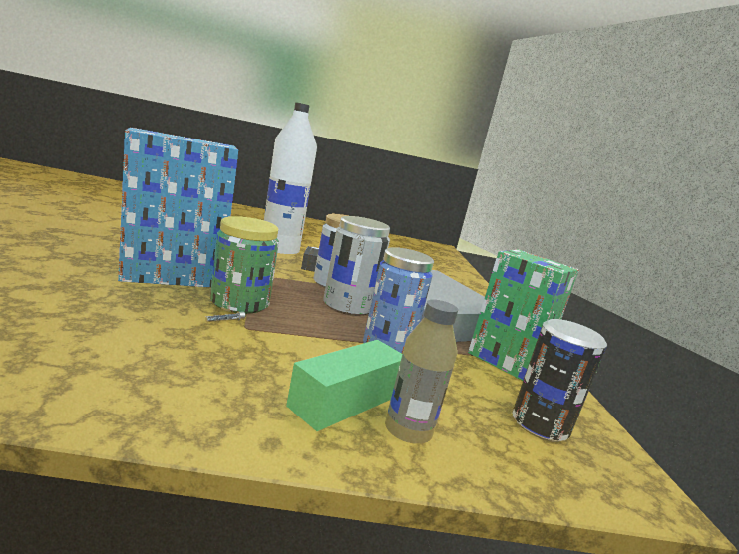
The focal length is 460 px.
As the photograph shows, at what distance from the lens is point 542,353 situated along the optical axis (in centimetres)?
49.3

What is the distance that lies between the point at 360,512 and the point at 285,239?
0.686m

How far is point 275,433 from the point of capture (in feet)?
1.369

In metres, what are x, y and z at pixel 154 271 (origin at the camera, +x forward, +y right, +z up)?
(0.680, -0.324, 0.008)

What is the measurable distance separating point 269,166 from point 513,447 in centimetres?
113.2

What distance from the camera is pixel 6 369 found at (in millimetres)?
423

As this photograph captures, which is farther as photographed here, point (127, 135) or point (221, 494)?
point (127, 135)

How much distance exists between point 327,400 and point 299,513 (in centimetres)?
103.6

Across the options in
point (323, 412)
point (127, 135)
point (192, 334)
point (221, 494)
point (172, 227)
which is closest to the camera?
point (221, 494)

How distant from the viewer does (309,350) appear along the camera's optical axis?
588mm

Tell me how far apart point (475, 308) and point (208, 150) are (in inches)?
18.44

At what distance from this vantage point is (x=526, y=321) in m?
0.620

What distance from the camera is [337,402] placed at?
17.35 inches

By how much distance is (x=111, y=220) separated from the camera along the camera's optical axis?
3.138 ft

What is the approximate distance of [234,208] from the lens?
1334mm

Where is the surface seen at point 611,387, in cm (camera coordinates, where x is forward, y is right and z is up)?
(258.7, 135.6, -61.7)
